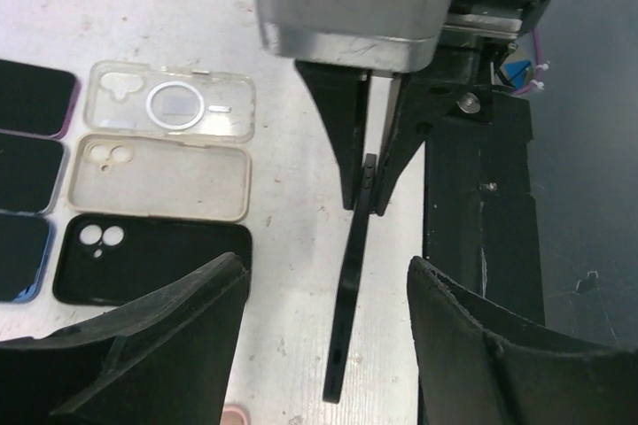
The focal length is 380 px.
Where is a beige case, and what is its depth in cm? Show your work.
Pixel: (158, 178)
Edges: (73, 171), (249, 185)
Span in pixels = √((249 − 73)² + (185 − 171)²) = 177 px
True span ≈ 15.2 cm
Depth = focal length × true span / span in pixels = 380 × 15.2 / 177 = 32.6 cm
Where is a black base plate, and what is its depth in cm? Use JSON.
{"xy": [486, 222], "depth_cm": 41.5}
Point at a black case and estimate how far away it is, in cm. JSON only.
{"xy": [154, 261], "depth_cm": 32.6}
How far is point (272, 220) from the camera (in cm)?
36.5
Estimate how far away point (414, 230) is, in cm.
39.5
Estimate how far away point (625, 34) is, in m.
0.57
